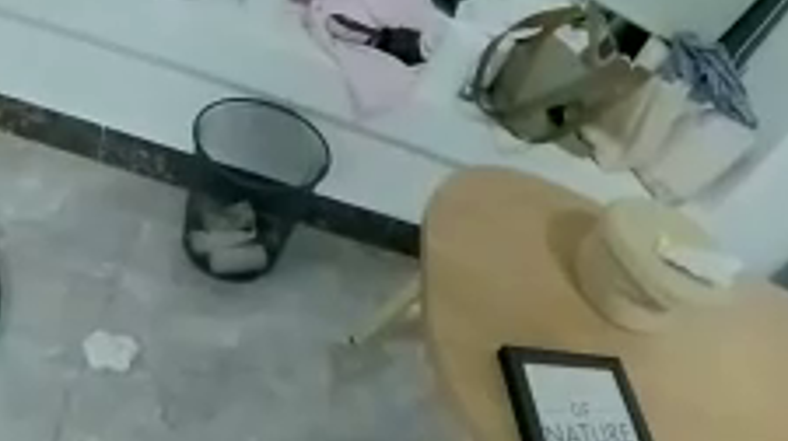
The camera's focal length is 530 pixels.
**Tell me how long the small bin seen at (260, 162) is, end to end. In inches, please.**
12.6 in.

